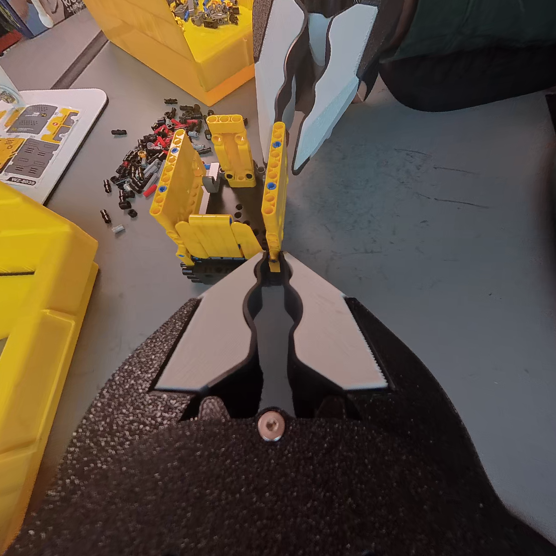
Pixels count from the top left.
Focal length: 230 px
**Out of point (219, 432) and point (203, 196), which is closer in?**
Point (219, 432)

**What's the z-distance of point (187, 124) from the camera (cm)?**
27.0 cm

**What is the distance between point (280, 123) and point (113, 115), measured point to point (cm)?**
28.1 cm

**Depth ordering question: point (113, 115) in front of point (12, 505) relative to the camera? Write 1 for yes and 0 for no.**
0

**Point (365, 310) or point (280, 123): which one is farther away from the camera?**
Point (280, 123)

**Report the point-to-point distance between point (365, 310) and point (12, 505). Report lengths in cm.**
20.9 cm

